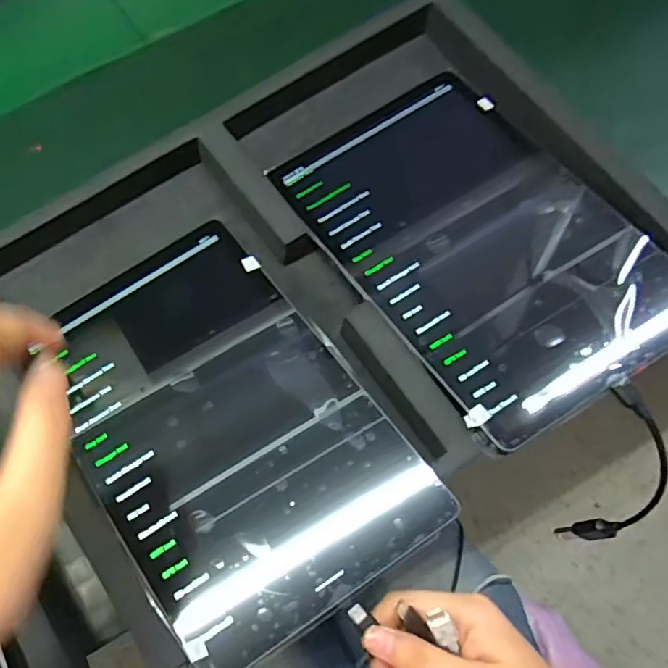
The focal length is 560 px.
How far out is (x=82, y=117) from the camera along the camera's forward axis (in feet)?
1.825

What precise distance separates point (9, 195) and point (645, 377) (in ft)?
3.733

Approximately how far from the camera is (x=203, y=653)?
26.0 cm

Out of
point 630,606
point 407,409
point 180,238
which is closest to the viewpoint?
point 407,409

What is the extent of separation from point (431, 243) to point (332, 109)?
15.5 centimetres

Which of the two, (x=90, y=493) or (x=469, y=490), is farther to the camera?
(x=469, y=490)

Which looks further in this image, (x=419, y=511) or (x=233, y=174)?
(x=233, y=174)

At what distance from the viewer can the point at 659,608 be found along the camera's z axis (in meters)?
1.018

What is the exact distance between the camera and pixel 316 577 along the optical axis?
28.3 cm

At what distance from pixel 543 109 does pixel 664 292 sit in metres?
0.152

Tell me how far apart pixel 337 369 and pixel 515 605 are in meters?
0.312

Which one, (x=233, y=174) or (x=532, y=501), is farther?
(x=532, y=501)

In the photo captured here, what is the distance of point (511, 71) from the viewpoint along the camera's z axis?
456 millimetres

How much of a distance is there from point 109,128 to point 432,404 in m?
0.434

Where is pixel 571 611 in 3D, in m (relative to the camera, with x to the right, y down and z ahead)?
(0.404, 0.484, 0.952)

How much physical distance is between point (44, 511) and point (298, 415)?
0.572 feet

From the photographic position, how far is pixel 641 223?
1.347 feet

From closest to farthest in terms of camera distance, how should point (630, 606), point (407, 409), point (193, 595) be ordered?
point (193, 595) → point (407, 409) → point (630, 606)

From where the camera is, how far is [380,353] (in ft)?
1.165

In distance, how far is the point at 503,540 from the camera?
3.376ft

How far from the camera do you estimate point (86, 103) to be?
555mm

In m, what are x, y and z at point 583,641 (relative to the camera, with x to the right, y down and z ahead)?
(0.417, 0.524, 0.925)

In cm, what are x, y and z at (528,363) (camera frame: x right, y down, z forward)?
(11.2, 2.2, 35.3)
